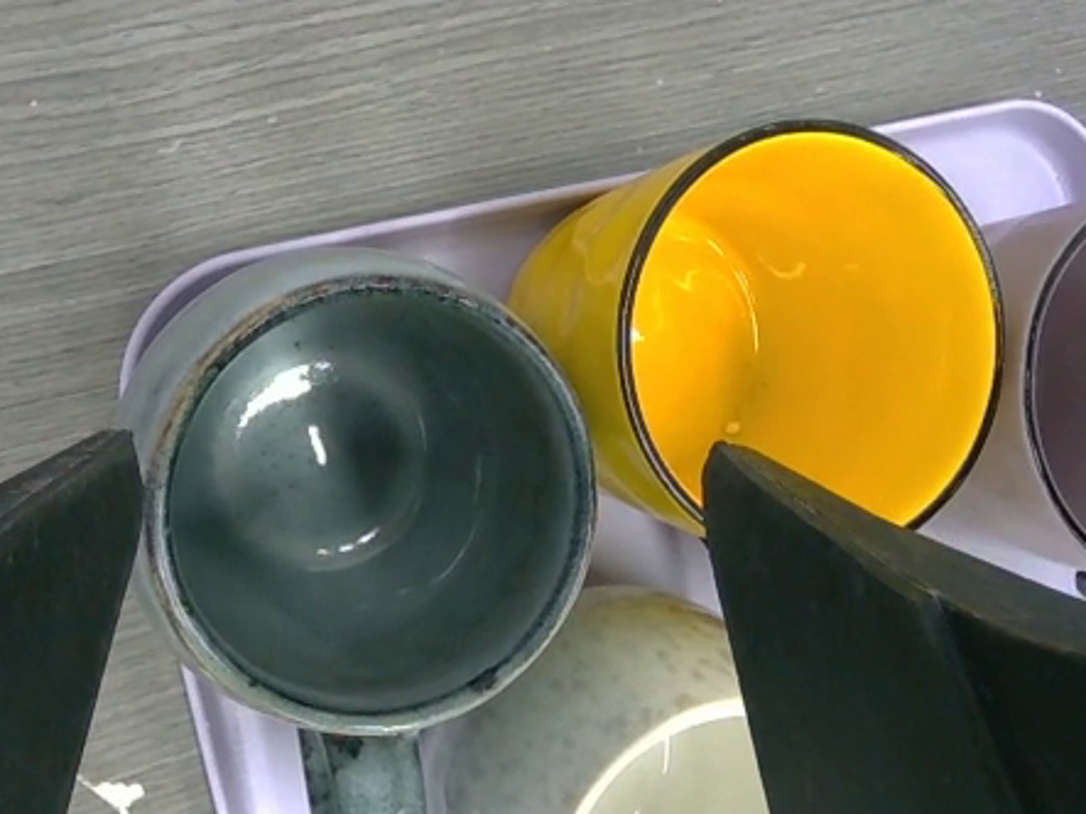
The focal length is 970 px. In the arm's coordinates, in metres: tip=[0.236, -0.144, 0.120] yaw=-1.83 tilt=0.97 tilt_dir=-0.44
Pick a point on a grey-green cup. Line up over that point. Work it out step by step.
Grey-green cup: pixel (373, 491)
Spot straight below the gripper: (326, 439)
Gap right in the picture: about 0.013 m
Gap up in the picture: about -0.013 m
Picture right, in the arm's axes = (cos(yaw), sin(yaw)) = (cos(-1.83), sin(-1.83)) = (-0.256, -0.967)
Picture up, in the arm's axes = (-sin(yaw), cos(yaw)) = (0.967, -0.256)
Move = gap right * picture right + gap up * picture up = 0.013 * (-0.256, -0.967) + (-0.013) * (0.967, -0.256) = (-0.016, -0.009) m
Target = tip + move = (0.236, -0.144) + (-0.016, -0.009) = (0.220, -0.153) m
Length of the move = sqrt((-0.016)^2 + (-0.009)^2) = 0.018 m
Already lined up (within 0.02 m)? 0.018 < 0.02, so yes
